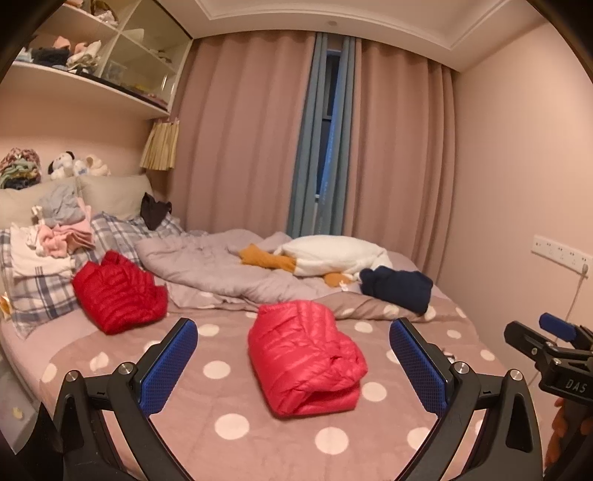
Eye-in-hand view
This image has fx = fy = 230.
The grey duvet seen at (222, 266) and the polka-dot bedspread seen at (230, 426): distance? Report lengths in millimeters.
about 803 millimetres
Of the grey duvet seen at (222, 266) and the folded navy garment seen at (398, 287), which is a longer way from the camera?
the grey duvet
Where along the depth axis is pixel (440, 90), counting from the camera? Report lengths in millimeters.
about 1247 millimetres
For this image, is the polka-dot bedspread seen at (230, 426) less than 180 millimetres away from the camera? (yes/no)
no
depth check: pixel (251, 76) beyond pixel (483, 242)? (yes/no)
yes
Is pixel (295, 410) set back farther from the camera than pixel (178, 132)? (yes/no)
no
